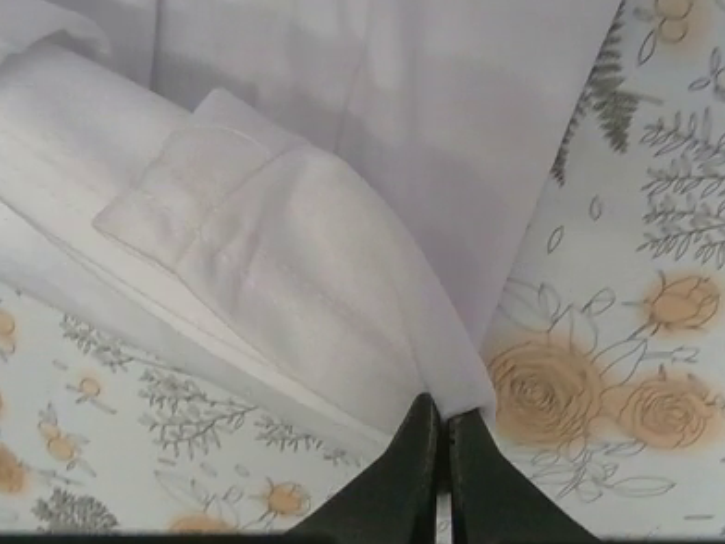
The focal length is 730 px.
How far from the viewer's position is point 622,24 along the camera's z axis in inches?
7.23

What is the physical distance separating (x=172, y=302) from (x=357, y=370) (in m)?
0.045

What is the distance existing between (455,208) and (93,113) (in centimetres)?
9.6

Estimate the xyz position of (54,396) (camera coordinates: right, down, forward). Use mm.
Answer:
(-125, 52, 311)

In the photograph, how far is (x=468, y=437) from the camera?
0.113 metres

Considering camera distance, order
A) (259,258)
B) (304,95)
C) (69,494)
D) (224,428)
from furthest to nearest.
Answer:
(69,494) → (224,428) → (304,95) → (259,258)

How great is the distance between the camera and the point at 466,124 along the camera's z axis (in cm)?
20.2

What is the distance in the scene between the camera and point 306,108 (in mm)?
216

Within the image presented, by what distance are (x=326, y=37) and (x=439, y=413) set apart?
0.121 metres

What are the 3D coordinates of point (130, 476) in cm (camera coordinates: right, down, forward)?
(-9.7, 8.7, 31.6)

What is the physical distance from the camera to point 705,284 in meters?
0.201

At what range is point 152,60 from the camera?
0.741ft

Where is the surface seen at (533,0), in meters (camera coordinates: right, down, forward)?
(0.044, -0.070, 0.186)

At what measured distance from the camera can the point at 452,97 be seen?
0.657 ft

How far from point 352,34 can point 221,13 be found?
1.57 inches

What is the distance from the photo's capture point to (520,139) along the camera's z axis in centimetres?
20.1

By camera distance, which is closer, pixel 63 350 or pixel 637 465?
pixel 637 465

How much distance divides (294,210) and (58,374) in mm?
183

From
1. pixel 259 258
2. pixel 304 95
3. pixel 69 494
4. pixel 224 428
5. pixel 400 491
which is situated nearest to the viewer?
pixel 400 491

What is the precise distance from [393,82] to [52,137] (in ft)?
0.283

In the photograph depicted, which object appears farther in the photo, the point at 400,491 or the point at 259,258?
the point at 259,258

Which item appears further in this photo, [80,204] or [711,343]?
[711,343]

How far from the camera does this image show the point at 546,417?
236 mm
